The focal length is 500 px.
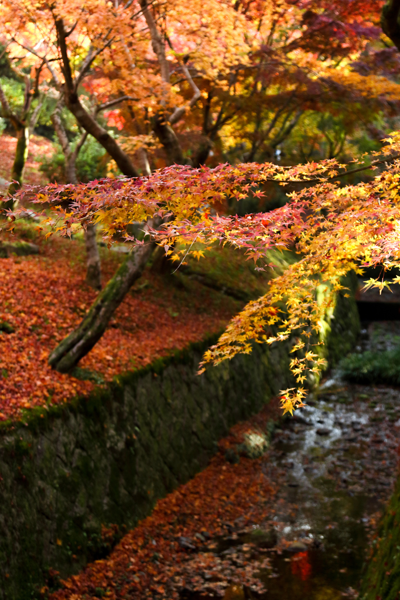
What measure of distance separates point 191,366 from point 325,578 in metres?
4.63

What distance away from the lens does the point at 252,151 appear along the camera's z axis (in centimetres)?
1457

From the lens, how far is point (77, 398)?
691 centimetres

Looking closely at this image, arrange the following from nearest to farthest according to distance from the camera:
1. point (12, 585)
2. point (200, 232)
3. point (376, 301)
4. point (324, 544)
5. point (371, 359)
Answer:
1. point (200, 232)
2. point (12, 585)
3. point (324, 544)
4. point (371, 359)
5. point (376, 301)

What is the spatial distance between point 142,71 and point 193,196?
20.6ft

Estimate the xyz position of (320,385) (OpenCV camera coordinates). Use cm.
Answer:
(375, 266, 1556)

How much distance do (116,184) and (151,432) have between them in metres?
5.59

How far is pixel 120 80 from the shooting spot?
8.87m

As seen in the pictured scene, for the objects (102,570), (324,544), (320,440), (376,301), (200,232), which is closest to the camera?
(200,232)

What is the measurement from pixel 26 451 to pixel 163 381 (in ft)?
12.0

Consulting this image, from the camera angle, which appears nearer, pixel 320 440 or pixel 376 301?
pixel 320 440

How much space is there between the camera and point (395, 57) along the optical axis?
13000 millimetres

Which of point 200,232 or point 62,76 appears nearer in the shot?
point 200,232

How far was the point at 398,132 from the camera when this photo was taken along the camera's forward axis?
15.5 ft

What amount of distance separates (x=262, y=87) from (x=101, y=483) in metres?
11.4

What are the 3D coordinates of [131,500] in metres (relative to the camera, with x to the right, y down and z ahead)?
(-1.02, 2.99, 7.46)

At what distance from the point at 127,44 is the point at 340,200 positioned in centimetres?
722

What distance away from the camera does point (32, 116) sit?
12.5 meters

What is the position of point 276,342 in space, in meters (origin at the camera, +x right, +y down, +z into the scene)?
(2.29, 1.28, 15.01)

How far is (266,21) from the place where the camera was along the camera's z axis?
13.0 meters

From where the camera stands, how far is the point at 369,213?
3.75 metres

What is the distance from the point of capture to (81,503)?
21.1 ft

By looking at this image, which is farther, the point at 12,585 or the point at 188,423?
the point at 188,423
